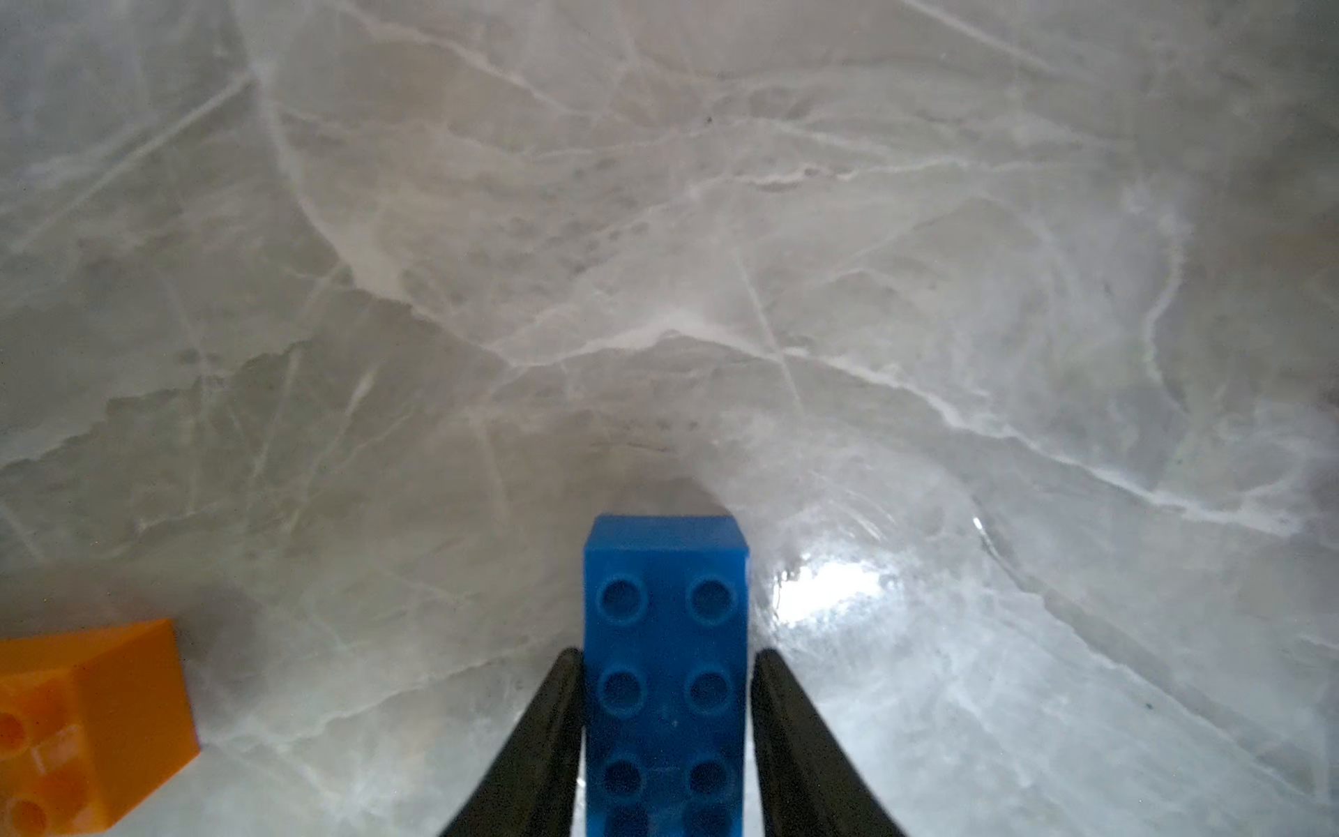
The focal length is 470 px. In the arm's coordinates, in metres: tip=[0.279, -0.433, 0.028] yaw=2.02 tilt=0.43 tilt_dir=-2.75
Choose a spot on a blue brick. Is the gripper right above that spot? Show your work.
Blue brick: at (667, 568)
Going straight down, the gripper lands at: (667, 678)
Error right in the image ≈ 0.000 m
Error up in the image ≈ 0.025 m
Image right, in the arm's axes = (cos(yaw), sin(yaw)) = (cos(2.02), sin(2.02)) = (-0.434, 0.901)
Image up, in the arm's axes = (-sin(yaw), cos(yaw)) = (-0.901, -0.434)
Move = error right × image right + error up × image up = 0.000 × (-0.434, 0.901) + 0.025 × (-0.901, -0.434) = (-0.023, -0.011) m
Goal = tip + move = (0.279, -0.433) + (-0.023, -0.011) = (0.256, -0.444) m
Length of the move = √((-0.023)² + (-0.011)²) = 0.025 m
Lined up (within 0.02 m)? 0.025 ≥ 0.02, so no
